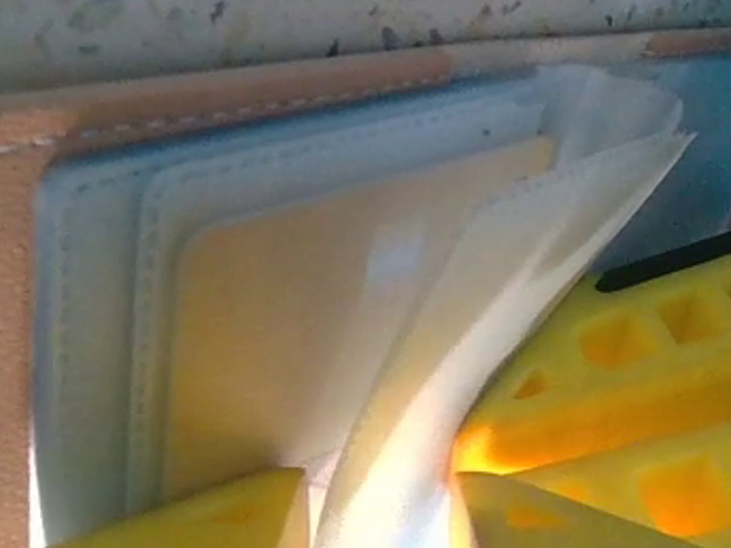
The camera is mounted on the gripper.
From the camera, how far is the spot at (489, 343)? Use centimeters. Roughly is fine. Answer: 11 cm, roughly.
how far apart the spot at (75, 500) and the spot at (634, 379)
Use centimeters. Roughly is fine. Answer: ~8 cm
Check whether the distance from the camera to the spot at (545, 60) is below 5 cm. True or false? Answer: False.
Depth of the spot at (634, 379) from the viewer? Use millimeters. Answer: Depth: 118 mm.
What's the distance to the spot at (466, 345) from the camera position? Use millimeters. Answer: That's 110 mm.
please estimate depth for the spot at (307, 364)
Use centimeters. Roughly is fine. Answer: Approximately 9 cm.
